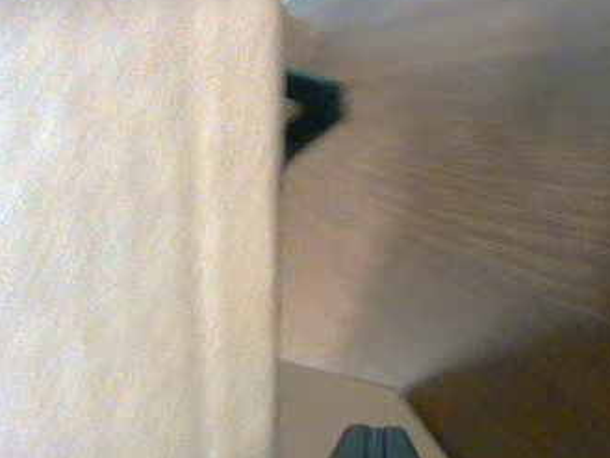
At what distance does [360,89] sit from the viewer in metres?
0.479

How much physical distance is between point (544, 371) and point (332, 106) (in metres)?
0.125

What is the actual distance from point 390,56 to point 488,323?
26.0 cm

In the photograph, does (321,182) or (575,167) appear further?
(321,182)

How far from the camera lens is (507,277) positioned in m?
0.244

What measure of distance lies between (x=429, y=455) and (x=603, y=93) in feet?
0.537

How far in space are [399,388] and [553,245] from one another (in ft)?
0.364

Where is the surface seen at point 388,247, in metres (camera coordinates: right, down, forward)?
(0.049, 0.011, 0.349)

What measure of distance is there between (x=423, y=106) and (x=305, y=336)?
0.176 meters

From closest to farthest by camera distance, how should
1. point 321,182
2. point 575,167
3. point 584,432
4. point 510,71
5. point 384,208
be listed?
point 584,432, point 575,167, point 510,71, point 384,208, point 321,182

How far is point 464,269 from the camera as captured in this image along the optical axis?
274 millimetres

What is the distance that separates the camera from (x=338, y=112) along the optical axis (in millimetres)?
228

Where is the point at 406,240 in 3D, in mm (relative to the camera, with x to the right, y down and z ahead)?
(57, 6, 332)

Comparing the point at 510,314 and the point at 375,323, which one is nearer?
the point at 510,314

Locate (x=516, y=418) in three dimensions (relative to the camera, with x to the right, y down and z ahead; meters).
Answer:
(0.078, 0.070, 0.215)

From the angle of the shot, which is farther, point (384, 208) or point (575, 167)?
point (384, 208)

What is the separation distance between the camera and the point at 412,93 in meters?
0.388

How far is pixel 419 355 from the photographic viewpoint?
285 millimetres

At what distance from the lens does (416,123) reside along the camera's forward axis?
368mm

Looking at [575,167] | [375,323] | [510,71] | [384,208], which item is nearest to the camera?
[575,167]

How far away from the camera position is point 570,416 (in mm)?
193

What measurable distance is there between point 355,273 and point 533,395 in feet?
0.584

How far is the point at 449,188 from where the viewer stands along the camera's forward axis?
1.014ft
